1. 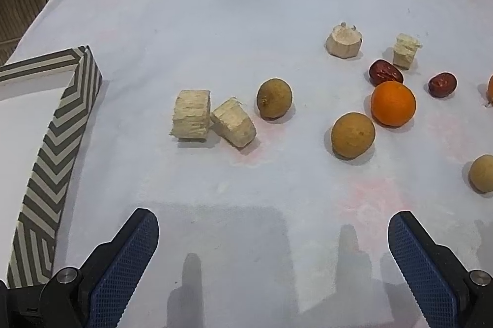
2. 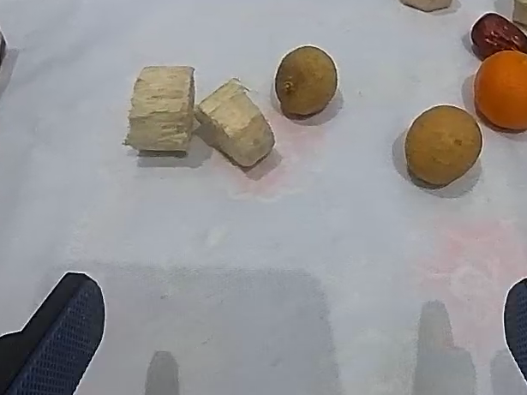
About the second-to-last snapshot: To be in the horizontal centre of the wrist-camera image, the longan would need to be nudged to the left.
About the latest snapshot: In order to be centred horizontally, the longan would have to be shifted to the left.
